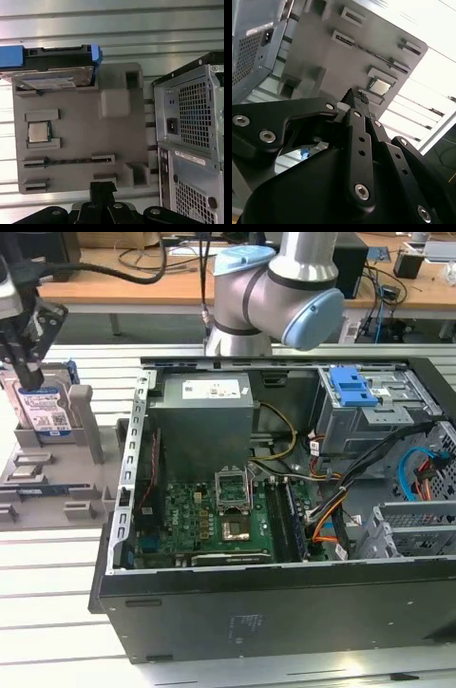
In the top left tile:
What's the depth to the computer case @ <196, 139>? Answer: About 25.5 cm
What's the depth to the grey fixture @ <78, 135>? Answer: About 34.9 cm
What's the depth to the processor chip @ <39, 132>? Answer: About 33.1 cm
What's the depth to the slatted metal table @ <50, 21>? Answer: About 35.6 cm
